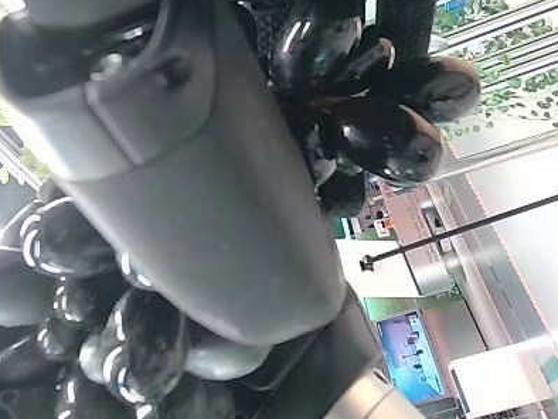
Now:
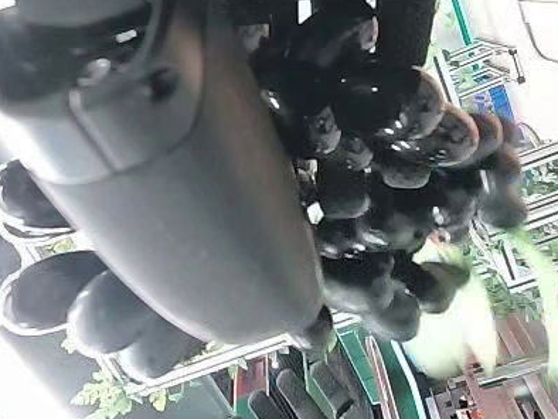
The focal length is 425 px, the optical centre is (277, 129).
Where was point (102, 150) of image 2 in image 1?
moved
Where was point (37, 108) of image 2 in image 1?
moved
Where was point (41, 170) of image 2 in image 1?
on the gripper
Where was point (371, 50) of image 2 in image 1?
moved
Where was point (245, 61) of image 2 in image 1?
on the gripper
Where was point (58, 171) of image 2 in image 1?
on the gripper
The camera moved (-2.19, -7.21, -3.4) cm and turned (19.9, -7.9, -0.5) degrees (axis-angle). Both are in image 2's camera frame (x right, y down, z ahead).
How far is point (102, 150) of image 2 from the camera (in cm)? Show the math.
Same point in image 1: it moved, so can't triangulate
Depth ≈ 6.3 cm
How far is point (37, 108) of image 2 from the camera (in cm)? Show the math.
Same point in image 1: it moved, so can't triangulate
Depth ≈ 6.1 cm
